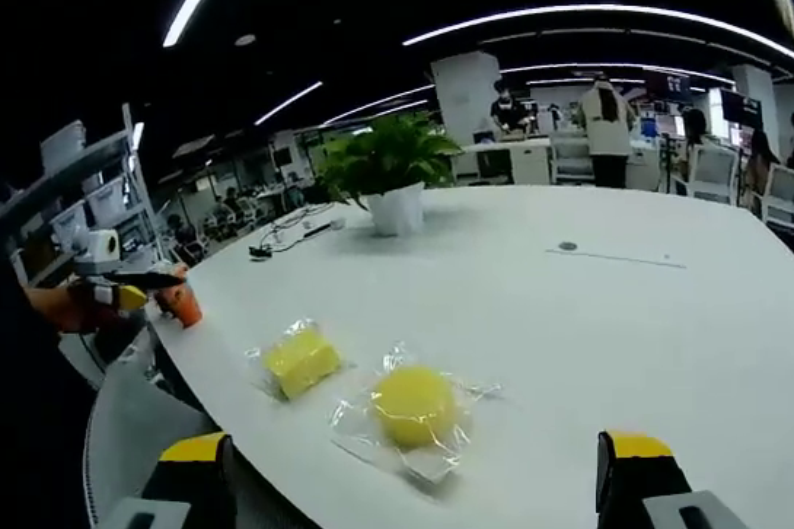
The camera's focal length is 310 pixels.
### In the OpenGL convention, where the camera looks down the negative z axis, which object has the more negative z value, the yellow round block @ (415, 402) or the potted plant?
the potted plant

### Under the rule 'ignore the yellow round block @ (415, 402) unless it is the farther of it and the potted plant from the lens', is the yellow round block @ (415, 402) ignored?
yes

